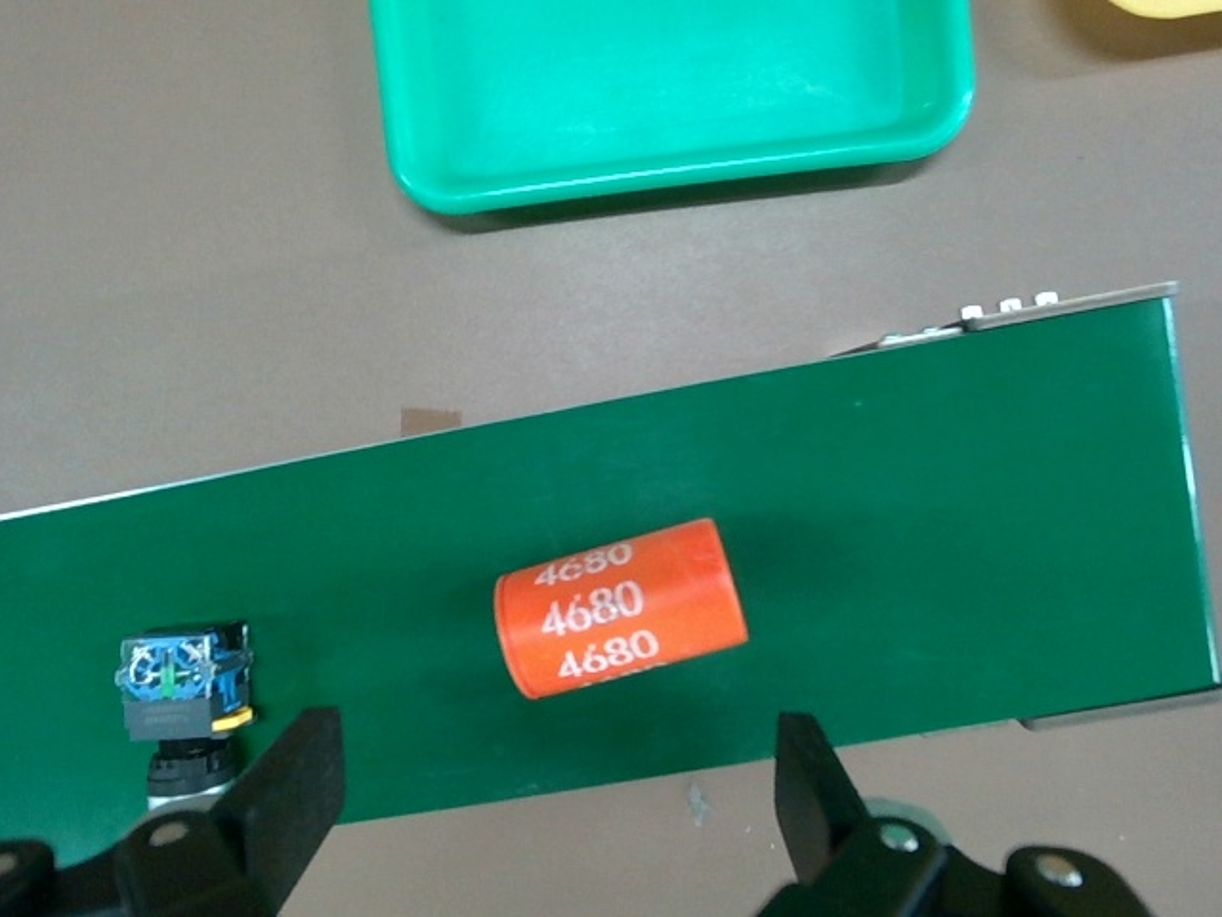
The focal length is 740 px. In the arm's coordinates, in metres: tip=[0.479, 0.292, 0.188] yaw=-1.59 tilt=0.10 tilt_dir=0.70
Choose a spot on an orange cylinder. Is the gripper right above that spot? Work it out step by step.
Orange cylinder: pixel (615, 608)
Going straight down, the gripper lands at: (585, 669)
Gap right in the picture ≈ 0.009 m
Gap up in the picture ≈ 0.017 m
Picture right, in the arm's axes = (cos(yaw), sin(yaw)) = (cos(-1.59), sin(-1.59)) = (-0.019, -1.000)
Picture up, in the arm's axes = (-sin(yaw), cos(yaw)) = (1.000, -0.019)
Move = gap right × picture right + gap up × picture up = 0.009 × (-0.019, -1.000) + 0.017 × (1.000, -0.019) = (0.017, -0.009) m
New position = tip + move = (0.479, 0.292) + (0.017, -0.009) = (0.496, 0.283) m
Length of the move = √(0.017² + (-0.009)²) = 0.019 m
Lined up (within 0.02 m)? 0.019 < 0.02, so yes
